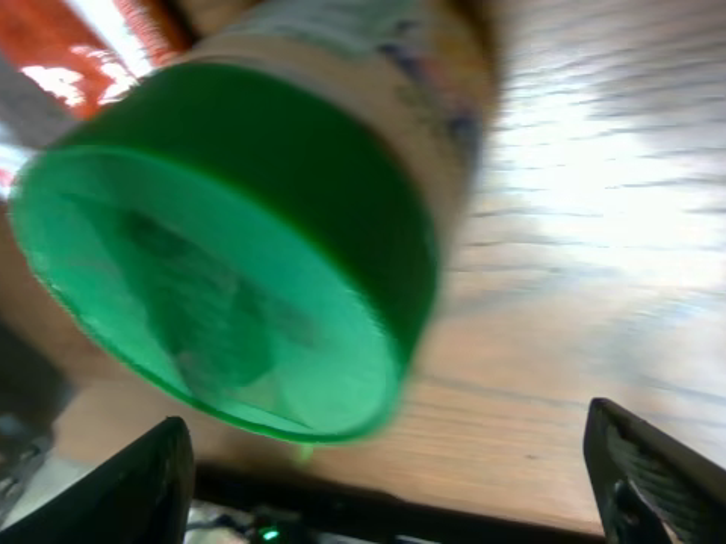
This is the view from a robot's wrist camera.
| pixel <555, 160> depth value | 12.6 centimetres |
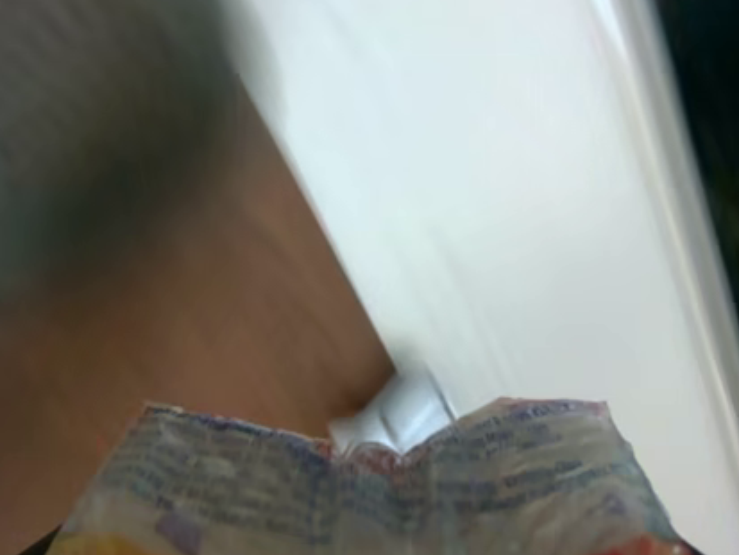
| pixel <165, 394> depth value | 51.3 centimetres |
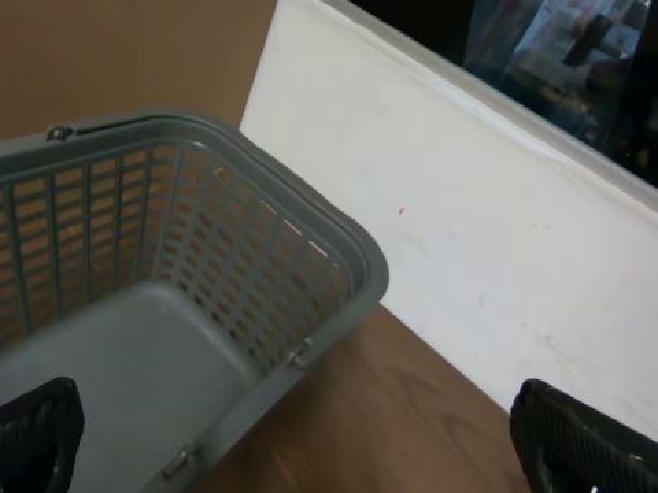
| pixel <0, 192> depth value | 30.6 centimetres |
